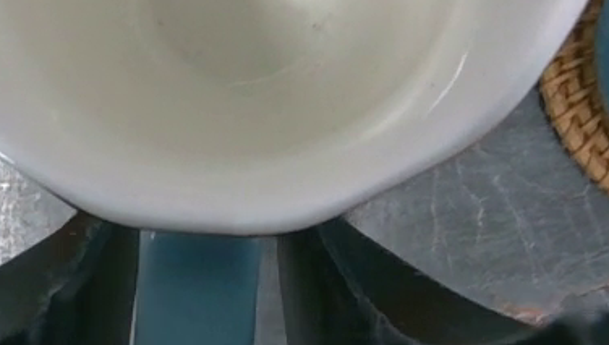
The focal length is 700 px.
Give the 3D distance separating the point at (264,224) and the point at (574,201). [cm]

~14.2 centimeters

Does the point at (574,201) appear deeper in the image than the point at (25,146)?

yes

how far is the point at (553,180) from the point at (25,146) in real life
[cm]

~15.6 centimeters

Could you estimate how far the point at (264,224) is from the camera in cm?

~8.0 centimeters

